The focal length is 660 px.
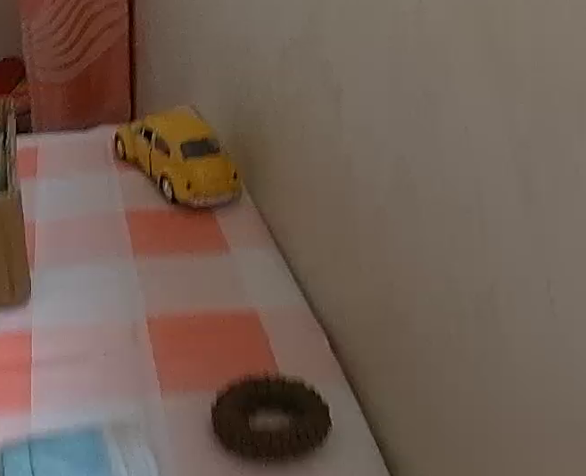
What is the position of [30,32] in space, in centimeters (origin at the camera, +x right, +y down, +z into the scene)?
(-32.9, -28.9, 81.5)

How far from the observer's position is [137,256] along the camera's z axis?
363mm

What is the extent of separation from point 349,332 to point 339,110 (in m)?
0.102

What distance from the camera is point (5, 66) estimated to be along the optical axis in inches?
46.13

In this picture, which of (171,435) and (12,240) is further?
(12,240)

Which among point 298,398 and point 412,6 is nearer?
point 412,6

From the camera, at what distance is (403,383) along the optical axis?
0.259 metres

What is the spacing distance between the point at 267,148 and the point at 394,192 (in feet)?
0.517

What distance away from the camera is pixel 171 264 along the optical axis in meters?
0.359

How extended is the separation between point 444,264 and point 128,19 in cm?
75.7

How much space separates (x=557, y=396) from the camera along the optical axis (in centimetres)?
17.3

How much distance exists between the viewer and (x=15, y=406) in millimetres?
254

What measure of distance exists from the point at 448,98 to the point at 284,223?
6.85 inches

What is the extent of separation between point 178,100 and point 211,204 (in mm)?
269

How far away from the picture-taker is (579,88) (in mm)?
161

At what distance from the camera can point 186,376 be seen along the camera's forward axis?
11.19 inches

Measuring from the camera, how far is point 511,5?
18.3 centimetres

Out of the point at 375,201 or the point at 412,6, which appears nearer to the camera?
the point at 412,6

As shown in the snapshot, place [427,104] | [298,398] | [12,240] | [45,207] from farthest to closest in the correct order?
[45,207], [12,240], [298,398], [427,104]

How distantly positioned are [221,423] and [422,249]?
0.102 m

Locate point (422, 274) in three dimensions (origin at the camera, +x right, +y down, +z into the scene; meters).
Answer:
(0.048, 0.012, 0.245)

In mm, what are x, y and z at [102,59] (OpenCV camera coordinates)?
(-248, -254, 873)

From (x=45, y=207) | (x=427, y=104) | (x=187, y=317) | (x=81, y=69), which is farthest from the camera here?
(x=81, y=69)
